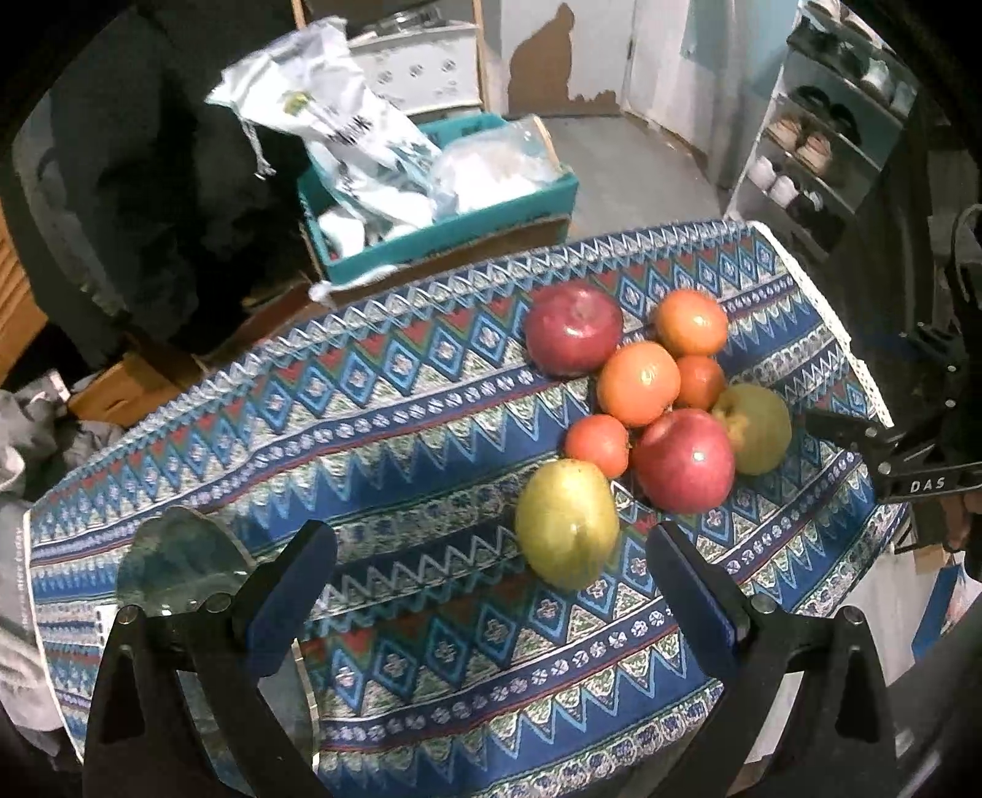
Q: With respect to the red apple at pixel 574,322, what is the relative position of the cloth at pixel 400,419 along the camera's left/right, up/down and forward/back axes? Roughly is fine.
A: Left by 12 centimetres, down by 7 centimetres, forward by 3 centimetres
Q: For the teal crate at pixel 557,201 to end up at the cloth at pixel 400,419, does it shift right or left?
A: Left
Q: Imagine someone sliding the yellow pear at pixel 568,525 over to the cloth at pixel 400,419. Right or left, in the image?
A: Left
